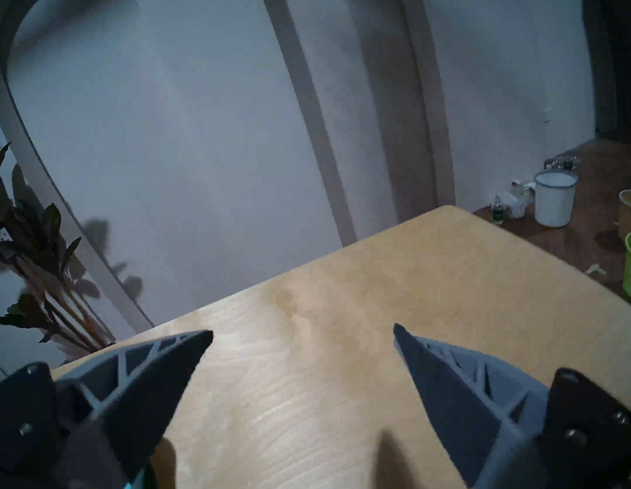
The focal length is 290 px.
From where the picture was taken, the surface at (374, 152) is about 1706 millimeters away.
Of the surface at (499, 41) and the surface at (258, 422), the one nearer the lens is the surface at (258, 422).
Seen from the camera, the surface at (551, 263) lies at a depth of 326 millimeters.
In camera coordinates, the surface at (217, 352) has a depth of 371 millimeters.
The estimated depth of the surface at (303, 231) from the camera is 1561 millimeters.
